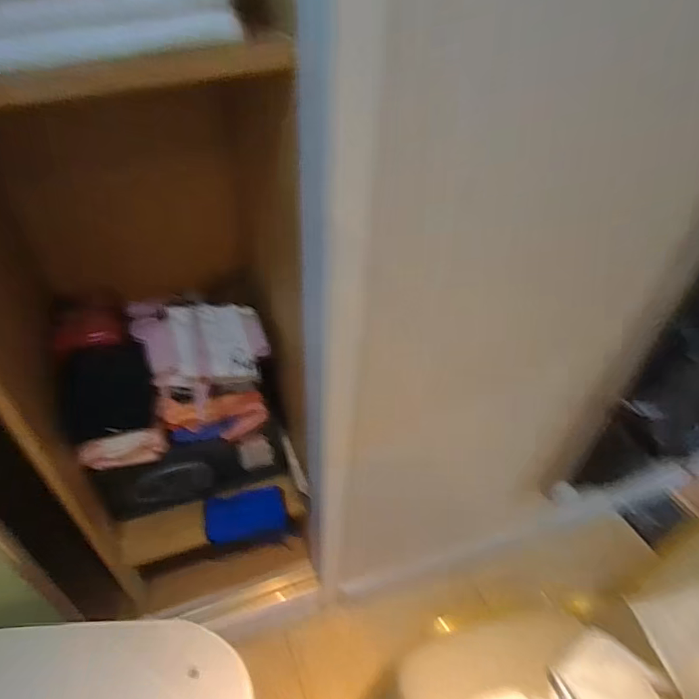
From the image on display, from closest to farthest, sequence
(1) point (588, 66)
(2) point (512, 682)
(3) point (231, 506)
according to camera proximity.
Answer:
(2) point (512, 682)
(1) point (588, 66)
(3) point (231, 506)

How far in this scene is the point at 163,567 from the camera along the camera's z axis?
109.9cm

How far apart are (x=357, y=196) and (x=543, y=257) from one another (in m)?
0.537

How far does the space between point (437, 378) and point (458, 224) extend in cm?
30.1

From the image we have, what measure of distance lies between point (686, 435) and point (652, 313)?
52.7 centimetres

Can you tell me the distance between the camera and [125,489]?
3.136 feet

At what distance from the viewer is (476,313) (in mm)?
985

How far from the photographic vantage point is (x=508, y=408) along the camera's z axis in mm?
1007

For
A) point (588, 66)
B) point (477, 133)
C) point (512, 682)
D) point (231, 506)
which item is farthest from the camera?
point (231, 506)

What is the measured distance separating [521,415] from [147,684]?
836 mm

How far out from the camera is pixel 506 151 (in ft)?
3.103

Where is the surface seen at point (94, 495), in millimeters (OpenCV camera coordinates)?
(-531, 302, 895)

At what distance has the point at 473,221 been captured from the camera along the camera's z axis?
98.0 centimetres

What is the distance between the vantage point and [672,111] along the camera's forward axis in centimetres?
81.9

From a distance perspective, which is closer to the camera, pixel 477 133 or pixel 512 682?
pixel 512 682

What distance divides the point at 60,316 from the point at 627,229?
3.201 feet

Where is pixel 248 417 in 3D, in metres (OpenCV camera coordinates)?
(-0.219, 0.147, 0.974)

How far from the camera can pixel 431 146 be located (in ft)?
3.120

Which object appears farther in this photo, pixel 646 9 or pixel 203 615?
pixel 203 615

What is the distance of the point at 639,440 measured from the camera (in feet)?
3.884

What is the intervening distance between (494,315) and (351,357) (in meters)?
0.419

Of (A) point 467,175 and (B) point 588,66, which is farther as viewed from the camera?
(A) point 467,175

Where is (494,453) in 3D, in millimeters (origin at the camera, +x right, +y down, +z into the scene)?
(294, 224, 1025)
